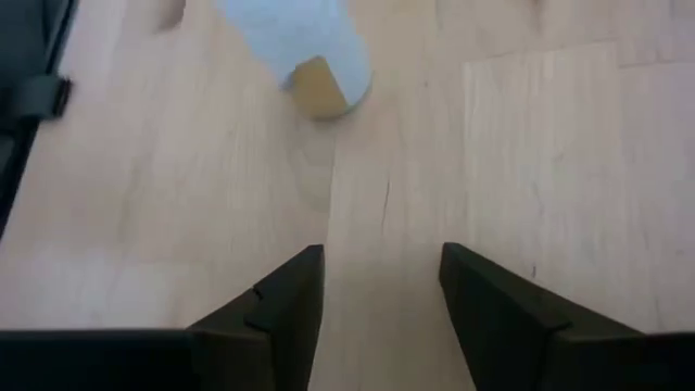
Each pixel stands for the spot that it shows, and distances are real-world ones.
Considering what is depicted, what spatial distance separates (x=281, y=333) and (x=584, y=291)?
0.09 m

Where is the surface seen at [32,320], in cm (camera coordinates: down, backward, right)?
(5.9, -16.7, -15.3)

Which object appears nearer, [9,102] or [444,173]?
[444,173]

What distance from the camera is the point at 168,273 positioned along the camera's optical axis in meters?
0.15

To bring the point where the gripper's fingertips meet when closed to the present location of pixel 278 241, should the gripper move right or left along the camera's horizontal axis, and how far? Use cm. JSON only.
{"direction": "left", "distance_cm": 3.9}

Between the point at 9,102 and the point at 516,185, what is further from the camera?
the point at 9,102

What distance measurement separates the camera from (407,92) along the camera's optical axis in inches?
5.44

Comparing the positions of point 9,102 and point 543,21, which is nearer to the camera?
point 543,21

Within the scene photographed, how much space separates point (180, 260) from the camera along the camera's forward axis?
151 mm

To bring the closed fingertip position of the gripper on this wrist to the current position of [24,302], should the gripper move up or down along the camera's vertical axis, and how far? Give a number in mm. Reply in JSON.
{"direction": "down", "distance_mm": 33}

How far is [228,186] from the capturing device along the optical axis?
154mm

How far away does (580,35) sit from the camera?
0.398 ft

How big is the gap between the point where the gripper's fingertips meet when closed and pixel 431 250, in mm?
23

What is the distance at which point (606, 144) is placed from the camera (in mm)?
115

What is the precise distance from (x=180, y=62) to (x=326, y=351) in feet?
0.51

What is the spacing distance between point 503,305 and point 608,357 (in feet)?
0.08

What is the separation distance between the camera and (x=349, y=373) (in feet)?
0.40

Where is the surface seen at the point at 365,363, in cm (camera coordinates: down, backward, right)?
(5.8, -12.2, 0.5)

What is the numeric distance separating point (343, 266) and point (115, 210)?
11.5 cm

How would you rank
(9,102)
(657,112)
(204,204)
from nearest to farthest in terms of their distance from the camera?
(657,112), (204,204), (9,102)

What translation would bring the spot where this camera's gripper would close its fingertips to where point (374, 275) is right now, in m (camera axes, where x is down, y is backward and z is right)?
(0.010, -0.018, -0.002)

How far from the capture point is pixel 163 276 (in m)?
0.15

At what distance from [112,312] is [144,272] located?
0.92 inches

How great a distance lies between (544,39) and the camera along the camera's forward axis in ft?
0.40

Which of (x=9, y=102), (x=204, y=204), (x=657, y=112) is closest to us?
(x=657, y=112)

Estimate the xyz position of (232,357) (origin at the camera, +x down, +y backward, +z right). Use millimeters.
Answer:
(20, -43, -15)

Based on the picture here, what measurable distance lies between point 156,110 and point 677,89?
211mm
